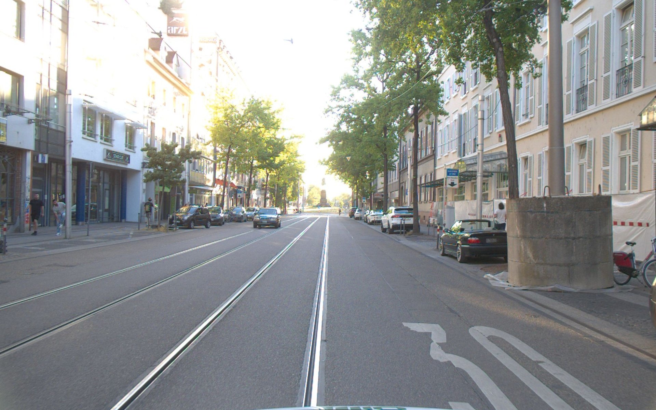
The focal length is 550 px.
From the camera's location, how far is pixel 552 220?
11.3 meters

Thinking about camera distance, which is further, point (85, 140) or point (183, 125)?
point (183, 125)

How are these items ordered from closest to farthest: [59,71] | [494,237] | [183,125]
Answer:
[494,237], [59,71], [183,125]

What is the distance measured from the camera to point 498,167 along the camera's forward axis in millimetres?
31058

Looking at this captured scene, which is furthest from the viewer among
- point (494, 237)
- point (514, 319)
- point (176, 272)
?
point (494, 237)

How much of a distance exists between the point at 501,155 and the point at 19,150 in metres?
24.0

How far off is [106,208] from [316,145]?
62.4 ft

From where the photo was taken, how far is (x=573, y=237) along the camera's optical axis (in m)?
11.2

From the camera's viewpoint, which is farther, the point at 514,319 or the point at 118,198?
the point at 118,198

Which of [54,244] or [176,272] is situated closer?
[176,272]

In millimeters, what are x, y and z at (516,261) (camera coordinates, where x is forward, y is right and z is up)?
(12107, 4024, -1250)

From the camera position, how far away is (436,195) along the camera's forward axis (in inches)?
1893

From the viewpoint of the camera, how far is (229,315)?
7.65 meters

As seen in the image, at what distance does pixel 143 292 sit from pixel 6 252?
29.1ft

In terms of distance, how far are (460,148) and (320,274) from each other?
28.5m

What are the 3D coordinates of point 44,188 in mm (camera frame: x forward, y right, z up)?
(29430, -15381, 692)

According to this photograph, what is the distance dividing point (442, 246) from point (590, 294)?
31.1ft

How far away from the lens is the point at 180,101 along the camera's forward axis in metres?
49.9

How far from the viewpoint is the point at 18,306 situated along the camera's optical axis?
791cm

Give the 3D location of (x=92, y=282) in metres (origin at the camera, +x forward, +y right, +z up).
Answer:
(10.53, -4.59, -1.46)

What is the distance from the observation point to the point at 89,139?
1227 inches

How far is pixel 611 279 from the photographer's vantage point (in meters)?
11.4

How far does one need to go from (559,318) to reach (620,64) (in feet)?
43.1
